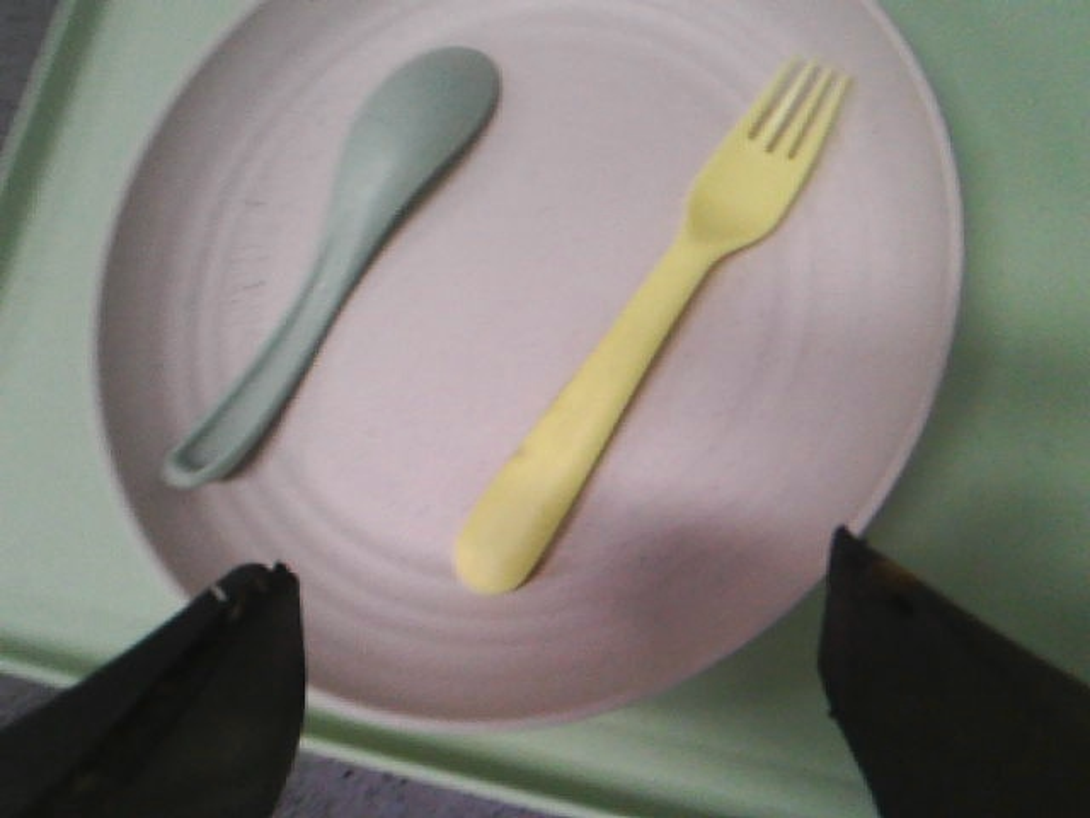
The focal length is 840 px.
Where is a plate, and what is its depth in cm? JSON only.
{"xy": [511, 629], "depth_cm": 21.3}
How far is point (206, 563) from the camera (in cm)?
21.9
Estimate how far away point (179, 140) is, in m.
0.247
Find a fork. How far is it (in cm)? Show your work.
Pixel: (656, 326)
Edges: (466, 583), (830, 69)
Size in the image = √((830 - 466)² + (583 - 69)²) = 630 px
Physical size ≈ 16.5 cm
Distance from the camera = focal length × physical size / size in the image = 840 × 16.5 / 630 = 22.0 cm
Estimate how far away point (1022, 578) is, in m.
0.197
